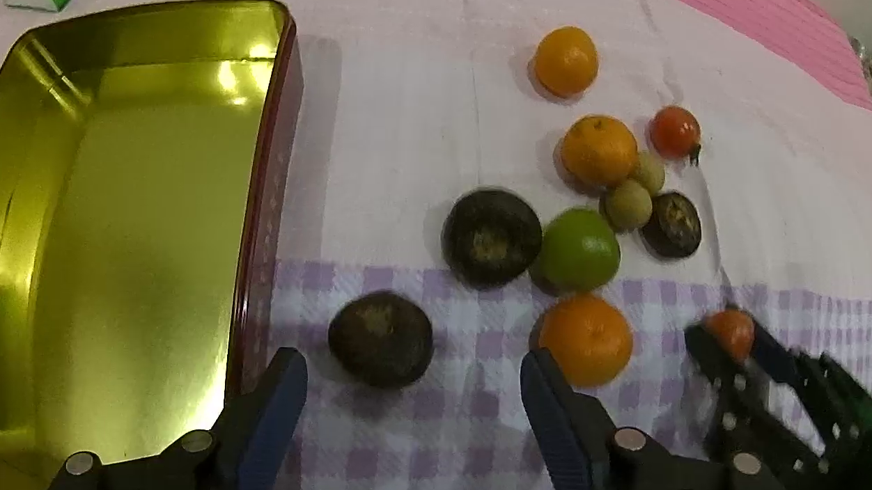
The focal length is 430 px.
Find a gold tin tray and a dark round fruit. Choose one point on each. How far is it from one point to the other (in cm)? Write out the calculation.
Gold tin tray: pixel (106, 260), depth ≈ 17.1 cm
Dark round fruit: pixel (382, 336), depth ≈ 15.8 cm
Offset in the image plane ≈ 14.1 cm
Depth offset = 17.1 − 15.8 = 1.3 cm
Total distance = √(offset in the image plane² + depth offset²) = √(14.1² + 1.3²) = 14.2 cm
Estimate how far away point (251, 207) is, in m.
0.139
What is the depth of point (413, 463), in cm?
16.9
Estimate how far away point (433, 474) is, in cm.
16.9
